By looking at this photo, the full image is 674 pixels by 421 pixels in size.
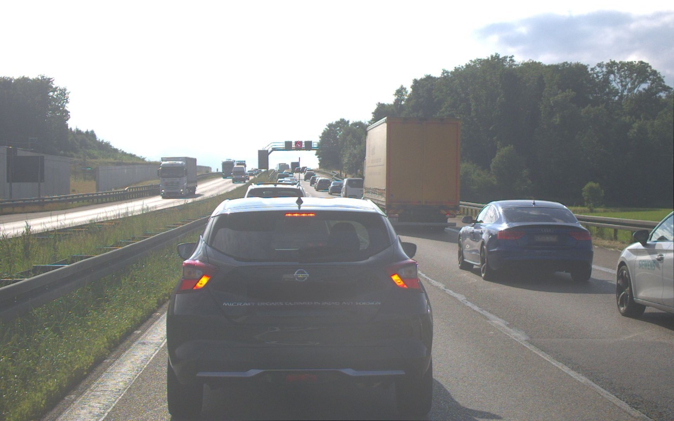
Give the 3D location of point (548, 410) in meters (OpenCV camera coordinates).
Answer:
(1.50, 1.42, 8.44)

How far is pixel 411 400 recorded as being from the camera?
25.0ft

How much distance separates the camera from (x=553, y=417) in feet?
26.6

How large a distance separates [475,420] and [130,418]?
231 cm

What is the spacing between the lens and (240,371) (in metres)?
7.57

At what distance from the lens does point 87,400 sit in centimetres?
869

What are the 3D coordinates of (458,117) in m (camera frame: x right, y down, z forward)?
(4.24, -3.01, 41.11)

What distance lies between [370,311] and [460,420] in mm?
1013

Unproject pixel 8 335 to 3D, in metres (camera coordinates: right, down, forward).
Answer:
(-2.46, 0.97, 9.07)

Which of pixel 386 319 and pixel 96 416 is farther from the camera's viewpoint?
pixel 96 416

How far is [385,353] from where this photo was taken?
7.51 m

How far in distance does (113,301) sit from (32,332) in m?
3.62

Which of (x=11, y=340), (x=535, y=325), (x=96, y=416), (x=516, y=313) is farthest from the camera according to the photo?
(x=516, y=313)

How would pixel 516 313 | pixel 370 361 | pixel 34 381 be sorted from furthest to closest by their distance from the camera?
pixel 516 313, pixel 34 381, pixel 370 361

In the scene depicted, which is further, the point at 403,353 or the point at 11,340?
the point at 11,340

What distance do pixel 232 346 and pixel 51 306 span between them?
431 centimetres

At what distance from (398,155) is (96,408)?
32.7 metres

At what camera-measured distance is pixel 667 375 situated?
1016 centimetres

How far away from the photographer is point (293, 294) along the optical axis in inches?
292

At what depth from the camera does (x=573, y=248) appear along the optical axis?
19664 millimetres

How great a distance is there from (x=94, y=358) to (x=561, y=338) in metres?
4.99

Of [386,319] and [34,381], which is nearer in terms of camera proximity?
[386,319]

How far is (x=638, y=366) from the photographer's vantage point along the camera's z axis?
10453 mm
